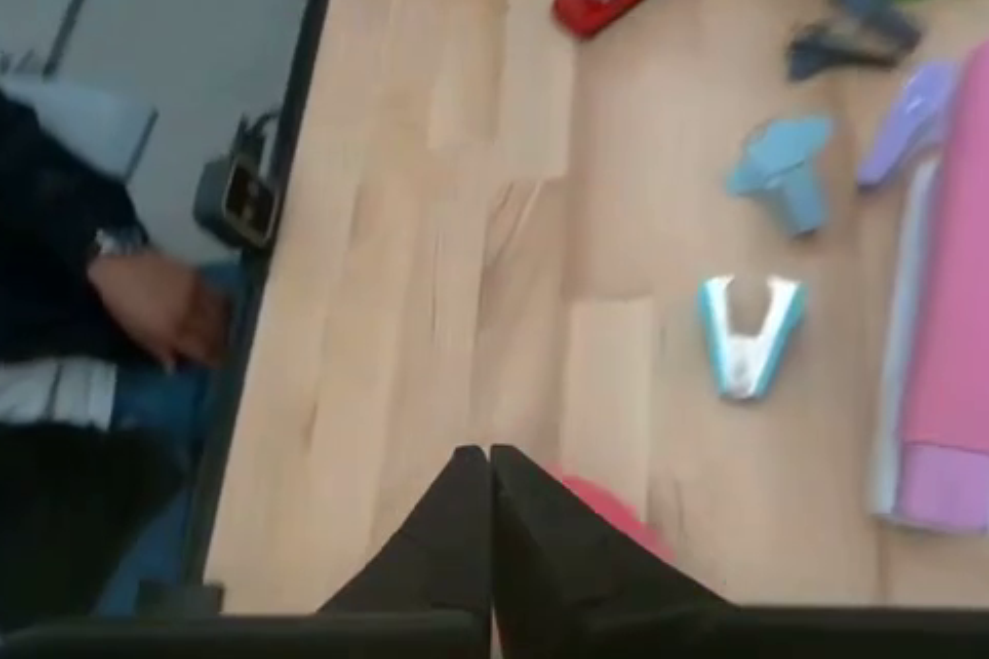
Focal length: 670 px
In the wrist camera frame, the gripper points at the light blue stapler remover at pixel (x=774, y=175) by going up.
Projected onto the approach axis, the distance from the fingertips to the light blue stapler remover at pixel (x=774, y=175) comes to 21.2 cm.
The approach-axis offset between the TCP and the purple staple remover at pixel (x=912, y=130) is 20.7 cm.
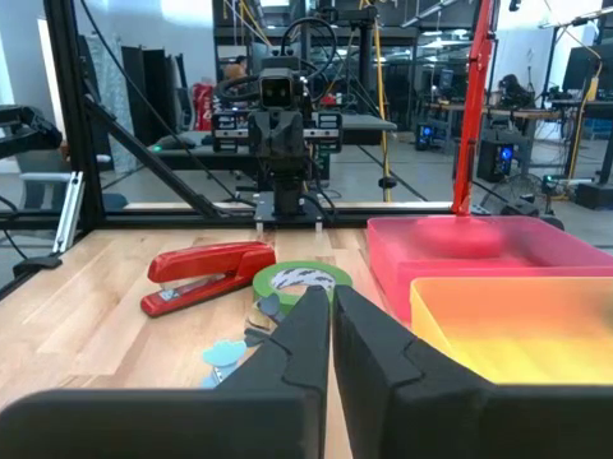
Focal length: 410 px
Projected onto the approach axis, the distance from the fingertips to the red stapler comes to 37.8 cm.
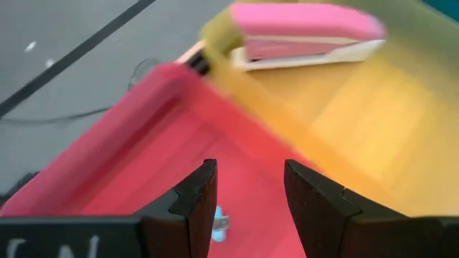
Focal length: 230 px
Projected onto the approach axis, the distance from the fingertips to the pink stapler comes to 14.8 cm.
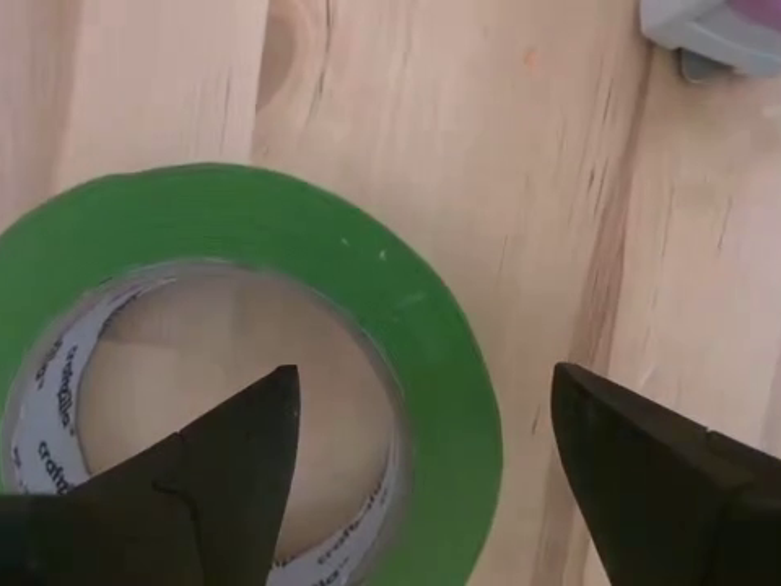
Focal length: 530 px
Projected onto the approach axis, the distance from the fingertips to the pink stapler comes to 1.6 cm.
